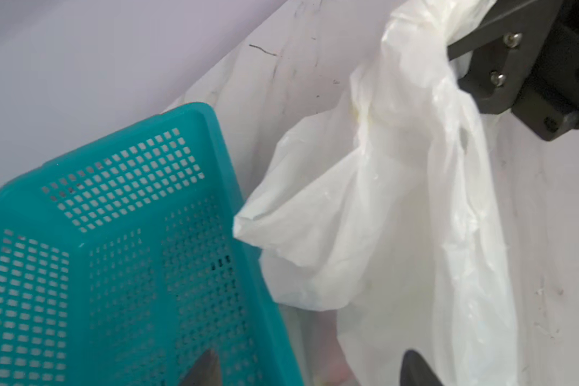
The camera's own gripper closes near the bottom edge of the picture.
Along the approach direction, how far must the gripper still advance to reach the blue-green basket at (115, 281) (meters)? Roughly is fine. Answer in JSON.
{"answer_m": 0.27}
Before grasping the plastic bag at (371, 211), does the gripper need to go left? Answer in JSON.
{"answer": false}
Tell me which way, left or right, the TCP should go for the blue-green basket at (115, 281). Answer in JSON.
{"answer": "left"}
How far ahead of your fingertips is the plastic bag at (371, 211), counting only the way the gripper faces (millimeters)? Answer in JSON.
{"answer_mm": 44}
